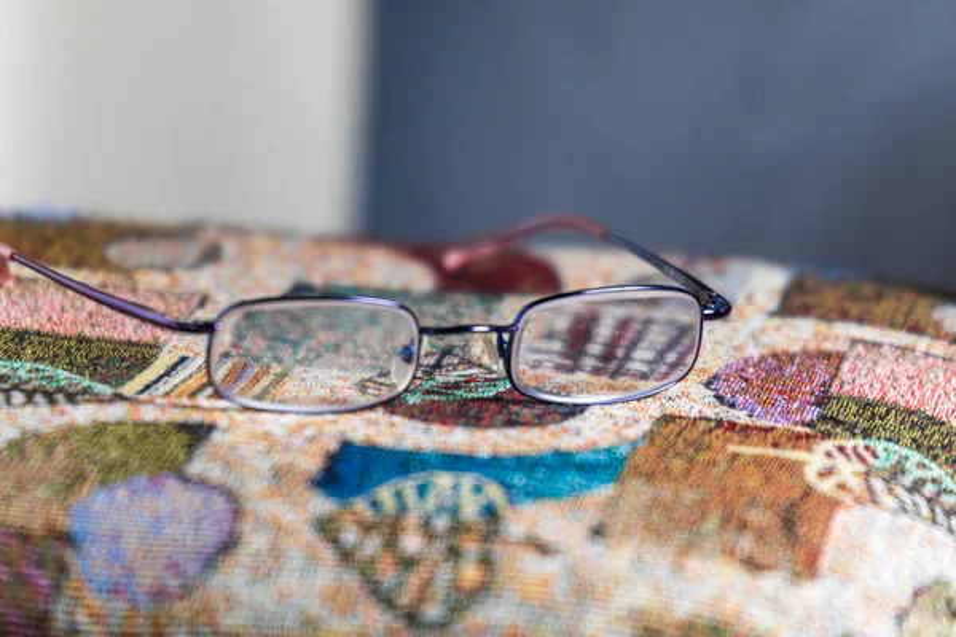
Straight-line distance, the eyeglass nose bridge seen at <486, 341> to the spot at pixel <415, 540>: 6.7 cm.
Straight-line distance, the eyeglass temple arm seen at <598, 231> to the eyeglass lens seen at <314, 354>: 11.5 cm.
Straight-line distance, the spot at pixel <587, 271> to the spot at pixel <829, 507>: 15.4 cm.
From the look of it, the eyeglass nose bridge seen at <486, 341> is 34.3 cm from the camera.
The distance from the camera to the eyeglass lens seen at <314, 354> is 35.3 cm.
The eyeglass temple arm seen at <598, 231> has a depth from the camera of 43.7 cm.
From where the picture was taken, the spot at pixel <832, 179> is about 58.9 cm away.
